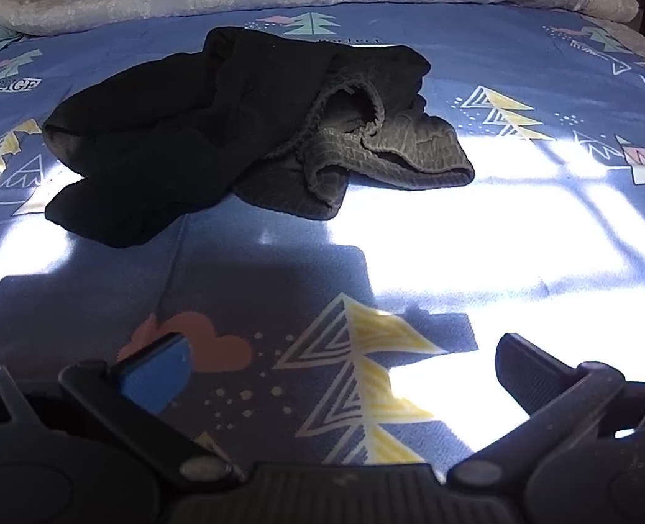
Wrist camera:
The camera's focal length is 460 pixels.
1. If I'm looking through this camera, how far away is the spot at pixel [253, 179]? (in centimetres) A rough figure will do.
35 cm
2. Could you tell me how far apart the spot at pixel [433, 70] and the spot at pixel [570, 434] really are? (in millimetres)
574 mm
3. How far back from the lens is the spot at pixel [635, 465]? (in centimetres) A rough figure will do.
5 cm
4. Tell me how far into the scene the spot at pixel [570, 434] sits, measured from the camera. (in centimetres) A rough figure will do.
6 cm
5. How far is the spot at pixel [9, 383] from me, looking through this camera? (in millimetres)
72 mm
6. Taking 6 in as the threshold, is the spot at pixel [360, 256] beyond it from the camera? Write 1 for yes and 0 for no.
1
